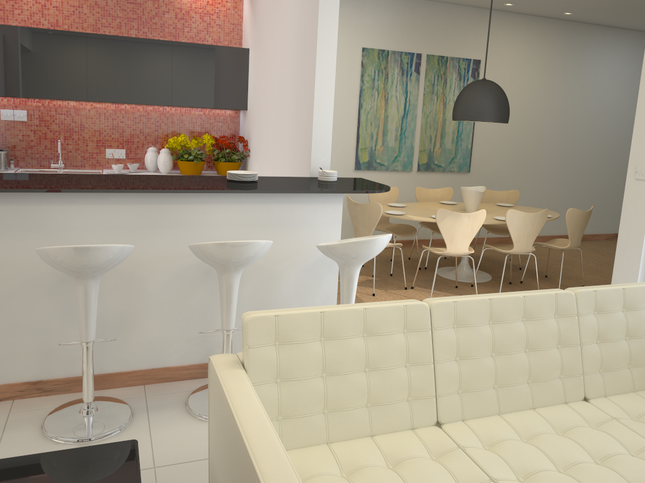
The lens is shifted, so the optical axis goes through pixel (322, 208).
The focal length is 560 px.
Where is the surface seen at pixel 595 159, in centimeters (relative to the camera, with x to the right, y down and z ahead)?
(413, -74, 843)

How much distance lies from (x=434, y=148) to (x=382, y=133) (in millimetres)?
805

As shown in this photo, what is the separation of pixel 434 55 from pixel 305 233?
4.43m

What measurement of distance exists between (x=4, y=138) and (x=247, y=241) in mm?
4053

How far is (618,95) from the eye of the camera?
8.37 metres

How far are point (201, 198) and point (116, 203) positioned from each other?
48 cm

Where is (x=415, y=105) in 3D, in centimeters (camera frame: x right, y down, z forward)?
(120, -133, 718)

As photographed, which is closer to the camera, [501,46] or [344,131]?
[344,131]

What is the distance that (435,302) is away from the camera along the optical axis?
91.9 inches

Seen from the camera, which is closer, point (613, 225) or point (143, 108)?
point (143, 108)

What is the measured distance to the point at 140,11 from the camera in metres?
5.87

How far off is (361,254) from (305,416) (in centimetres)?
123

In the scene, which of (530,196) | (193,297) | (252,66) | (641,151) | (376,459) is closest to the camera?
(376,459)

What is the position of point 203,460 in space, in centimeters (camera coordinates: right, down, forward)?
(-57, 121, 269)

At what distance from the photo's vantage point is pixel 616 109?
8.40 metres

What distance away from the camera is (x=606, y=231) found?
28.7 feet

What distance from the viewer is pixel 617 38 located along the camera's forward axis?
8178 millimetres

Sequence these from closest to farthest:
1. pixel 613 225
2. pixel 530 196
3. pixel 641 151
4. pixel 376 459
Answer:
pixel 376 459, pixel 641 151, pixel 530 196, pixel 613 225

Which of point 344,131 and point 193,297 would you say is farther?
point 344,131

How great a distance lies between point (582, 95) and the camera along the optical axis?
26.7 feet

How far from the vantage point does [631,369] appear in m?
2.68

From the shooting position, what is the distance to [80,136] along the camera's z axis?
231 inches

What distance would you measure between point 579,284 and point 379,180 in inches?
104
